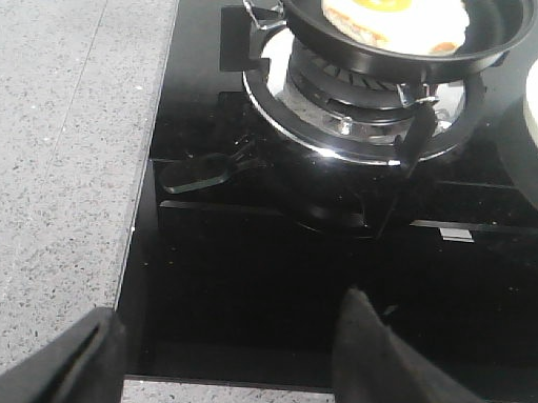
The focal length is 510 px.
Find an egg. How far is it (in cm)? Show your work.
Pixel: (411, 26)
Edges: (337, 27), (466, 27)
Size in pixels = 466 - 337 = 129 px
Real size ≈ 7.8 cm
Distance from the camera = focal length * real size / size in pixels = 510 * 7.8 / 129 = 30.8 cm
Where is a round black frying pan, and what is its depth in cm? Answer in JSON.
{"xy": [499, 21], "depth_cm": 33.2}
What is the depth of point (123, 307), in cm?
27.2
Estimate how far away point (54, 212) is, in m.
0.308
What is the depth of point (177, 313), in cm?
27.2
